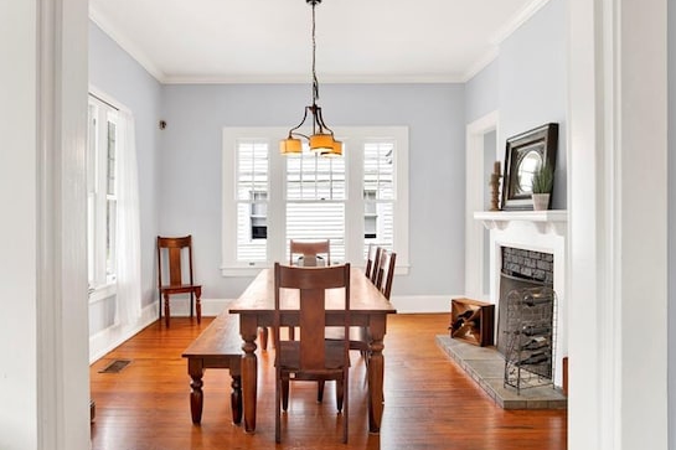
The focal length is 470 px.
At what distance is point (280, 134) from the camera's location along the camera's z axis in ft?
18.1

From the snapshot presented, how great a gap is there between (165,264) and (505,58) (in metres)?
4.17

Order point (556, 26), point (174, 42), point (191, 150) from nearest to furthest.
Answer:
point (556, 26)
point (174, 42)
point (191, 150)

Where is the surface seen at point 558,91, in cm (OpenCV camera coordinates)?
(149, -91, 323)

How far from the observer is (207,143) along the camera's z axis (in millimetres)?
5504

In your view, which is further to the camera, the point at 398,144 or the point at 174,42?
the point at 398,144

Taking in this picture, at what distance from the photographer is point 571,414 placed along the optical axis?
95cm

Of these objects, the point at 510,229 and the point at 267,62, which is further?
the point at 267,62

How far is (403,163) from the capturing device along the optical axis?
562cm

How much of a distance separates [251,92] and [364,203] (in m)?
1.90

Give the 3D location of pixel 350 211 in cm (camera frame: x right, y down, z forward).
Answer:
(14, -17, 563)

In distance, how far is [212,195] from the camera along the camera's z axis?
18.1 ft

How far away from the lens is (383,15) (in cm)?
379

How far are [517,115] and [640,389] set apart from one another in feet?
11.1

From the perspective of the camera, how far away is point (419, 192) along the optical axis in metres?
5.66

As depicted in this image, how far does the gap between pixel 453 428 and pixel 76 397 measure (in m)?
2.28

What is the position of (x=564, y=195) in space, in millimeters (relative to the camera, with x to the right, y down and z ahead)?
(1495, -198, 3165)

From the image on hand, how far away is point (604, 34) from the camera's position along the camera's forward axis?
0.84m

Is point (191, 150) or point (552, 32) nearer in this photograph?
point (552, 32)

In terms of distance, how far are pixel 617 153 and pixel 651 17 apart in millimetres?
240

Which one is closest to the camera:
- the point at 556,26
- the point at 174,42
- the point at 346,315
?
the point at 346,315

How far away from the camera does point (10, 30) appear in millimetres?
747

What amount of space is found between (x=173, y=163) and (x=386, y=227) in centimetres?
267
